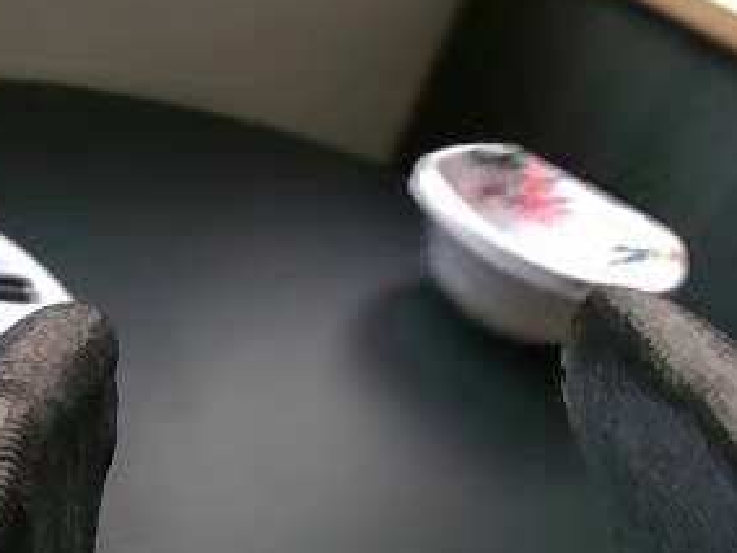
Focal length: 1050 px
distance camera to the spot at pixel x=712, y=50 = 665 millimeters.
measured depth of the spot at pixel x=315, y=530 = 346 millimeters.
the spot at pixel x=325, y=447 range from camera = 389 millimeters.
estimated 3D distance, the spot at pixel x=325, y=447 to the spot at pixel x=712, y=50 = 409 millimeters.
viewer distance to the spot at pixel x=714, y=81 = 663 millimeters.
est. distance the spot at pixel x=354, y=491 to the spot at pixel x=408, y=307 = 153 millimeters.
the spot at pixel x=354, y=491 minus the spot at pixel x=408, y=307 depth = -138 millimeters.
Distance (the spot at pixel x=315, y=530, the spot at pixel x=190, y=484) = 44 millimeters.
